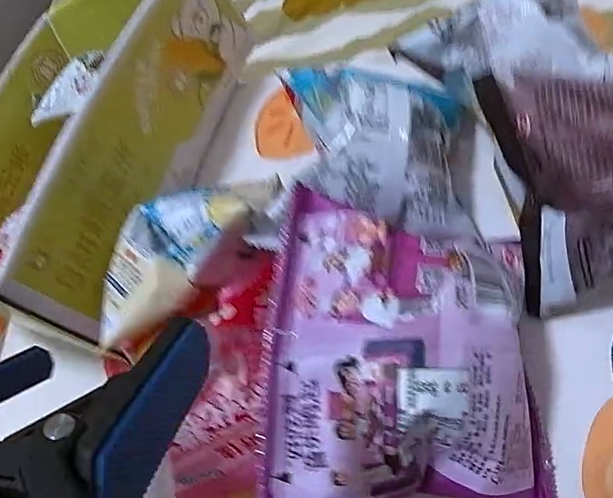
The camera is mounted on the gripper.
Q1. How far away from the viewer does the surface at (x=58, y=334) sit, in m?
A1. 0.299m

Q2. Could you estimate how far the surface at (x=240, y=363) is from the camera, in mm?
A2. 206mm

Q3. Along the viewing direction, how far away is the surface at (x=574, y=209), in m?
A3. 0.165m

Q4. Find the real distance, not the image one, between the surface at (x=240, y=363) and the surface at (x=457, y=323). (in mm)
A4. 98mm

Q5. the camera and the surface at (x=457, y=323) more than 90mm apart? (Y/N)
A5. Y

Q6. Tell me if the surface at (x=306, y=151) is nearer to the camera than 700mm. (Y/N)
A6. Y

